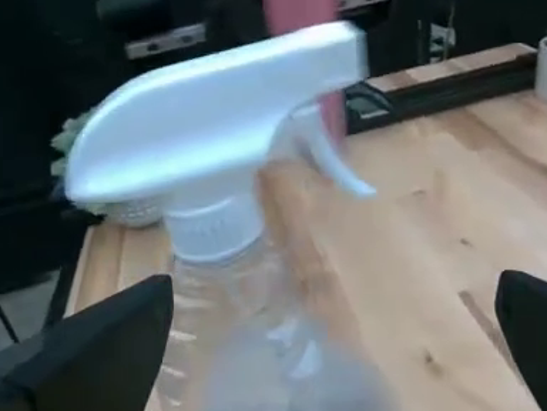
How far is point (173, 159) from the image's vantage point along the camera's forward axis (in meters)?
0.125

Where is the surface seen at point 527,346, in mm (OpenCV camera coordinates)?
(52, 29, 93)

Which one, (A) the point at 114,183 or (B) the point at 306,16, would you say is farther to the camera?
(B) the point at 306,16

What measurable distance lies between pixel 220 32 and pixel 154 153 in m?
0.162

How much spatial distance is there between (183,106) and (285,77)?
0.091 feet

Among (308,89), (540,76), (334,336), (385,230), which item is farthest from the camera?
(540,76)

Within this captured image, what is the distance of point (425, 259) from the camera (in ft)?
1.424

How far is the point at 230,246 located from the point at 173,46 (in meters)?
0.177

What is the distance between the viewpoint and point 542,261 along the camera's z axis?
1.313 feet

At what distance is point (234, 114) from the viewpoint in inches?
4.86

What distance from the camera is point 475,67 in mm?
758

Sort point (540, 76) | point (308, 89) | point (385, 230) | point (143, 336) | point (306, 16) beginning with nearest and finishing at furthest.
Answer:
point (143, 336) → point (308, 89) → point (306, 16) → point (385, 230) → point (540, 76)

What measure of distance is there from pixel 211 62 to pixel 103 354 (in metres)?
0.075

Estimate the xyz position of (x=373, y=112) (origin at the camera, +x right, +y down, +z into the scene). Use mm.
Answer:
(148, -137, 675)

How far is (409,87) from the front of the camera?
0.728 meters

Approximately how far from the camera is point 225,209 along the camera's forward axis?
0.445 ft

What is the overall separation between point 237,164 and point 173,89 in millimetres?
26

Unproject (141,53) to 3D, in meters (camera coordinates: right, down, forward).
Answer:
(-0.077, -0.089, 0.273)

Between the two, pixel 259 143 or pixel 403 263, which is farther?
pixel 403 263

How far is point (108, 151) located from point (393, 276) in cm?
34.9

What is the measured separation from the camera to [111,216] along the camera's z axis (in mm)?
561

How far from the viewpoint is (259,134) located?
12.6 centimetres
